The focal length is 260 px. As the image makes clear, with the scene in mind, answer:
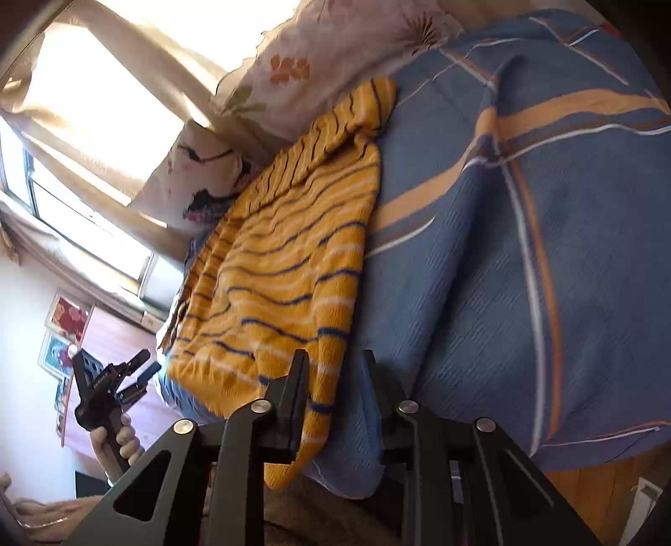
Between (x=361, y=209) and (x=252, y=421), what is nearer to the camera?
(x=252, y=421)

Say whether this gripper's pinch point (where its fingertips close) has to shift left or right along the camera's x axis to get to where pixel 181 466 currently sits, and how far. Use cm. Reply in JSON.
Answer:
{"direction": "left", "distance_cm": 4.1}

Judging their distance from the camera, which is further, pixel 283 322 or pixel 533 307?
pixel 283 322

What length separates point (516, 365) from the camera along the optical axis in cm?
8.3

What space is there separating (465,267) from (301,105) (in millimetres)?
478

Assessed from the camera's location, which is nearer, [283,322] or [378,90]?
[283,322]

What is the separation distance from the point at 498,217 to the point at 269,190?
0.394 metres

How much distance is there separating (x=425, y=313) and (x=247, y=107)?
536 millimetres

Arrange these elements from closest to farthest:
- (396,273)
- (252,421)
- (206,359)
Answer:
(252,421) < (396,273) < (206,359)

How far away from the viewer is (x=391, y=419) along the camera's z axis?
0.242 feet

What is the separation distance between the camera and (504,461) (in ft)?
0.166

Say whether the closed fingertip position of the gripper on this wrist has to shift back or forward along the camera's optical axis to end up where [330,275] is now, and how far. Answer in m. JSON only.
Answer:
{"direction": "forward", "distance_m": 0.048}

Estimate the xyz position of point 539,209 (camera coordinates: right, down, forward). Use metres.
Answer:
(0.101, -0.038, 0.093)

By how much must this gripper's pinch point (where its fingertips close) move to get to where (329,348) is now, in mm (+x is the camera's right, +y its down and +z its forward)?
(-3, -2, 15)

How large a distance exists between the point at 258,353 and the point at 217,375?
8.2cm

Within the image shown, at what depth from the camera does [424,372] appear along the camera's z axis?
0.113m

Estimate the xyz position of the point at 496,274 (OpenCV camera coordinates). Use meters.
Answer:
(0.075, -0.006, 0.103)

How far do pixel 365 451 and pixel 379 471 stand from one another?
14 mm

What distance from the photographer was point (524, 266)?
9.4cm

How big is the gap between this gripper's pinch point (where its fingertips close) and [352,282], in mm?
55

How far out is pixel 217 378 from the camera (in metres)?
0.213

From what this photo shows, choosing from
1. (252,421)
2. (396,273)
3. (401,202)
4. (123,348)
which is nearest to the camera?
(252,421)

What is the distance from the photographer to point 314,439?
125 millimetres

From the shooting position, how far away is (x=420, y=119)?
0.704 ft

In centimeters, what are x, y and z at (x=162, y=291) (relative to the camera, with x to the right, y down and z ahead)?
(-102.0, 2.4, 130.5)

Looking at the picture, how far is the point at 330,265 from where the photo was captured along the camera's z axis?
18.2 centimetres

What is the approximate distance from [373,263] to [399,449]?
128 millimetres
